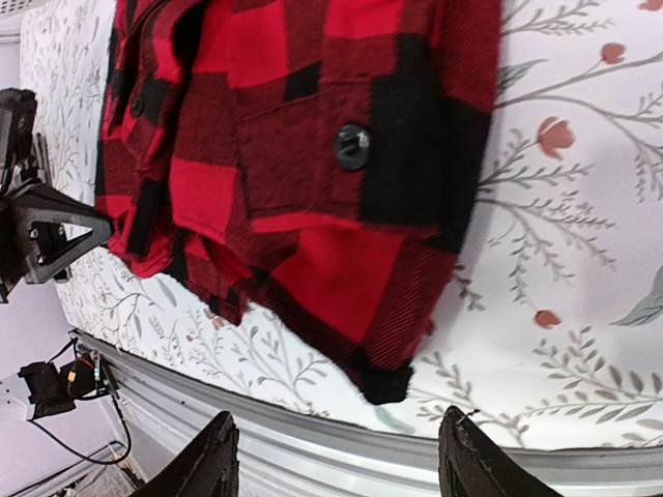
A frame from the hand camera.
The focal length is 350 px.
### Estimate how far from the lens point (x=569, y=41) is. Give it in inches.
2.9

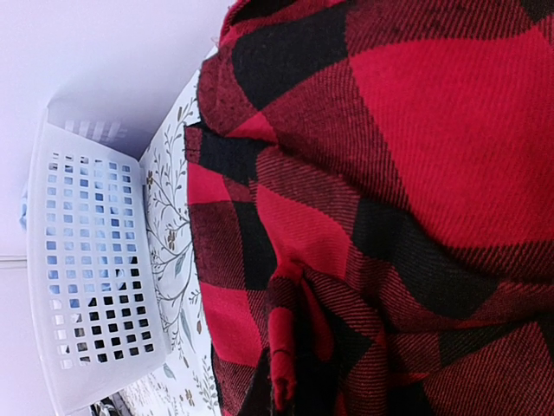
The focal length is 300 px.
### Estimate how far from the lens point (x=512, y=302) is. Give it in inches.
1.7

